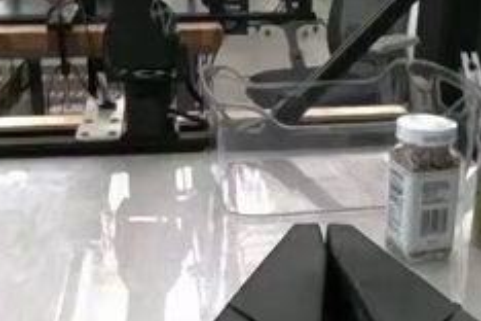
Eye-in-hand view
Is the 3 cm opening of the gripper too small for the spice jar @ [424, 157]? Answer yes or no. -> yes
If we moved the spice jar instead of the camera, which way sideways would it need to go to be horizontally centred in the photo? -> left
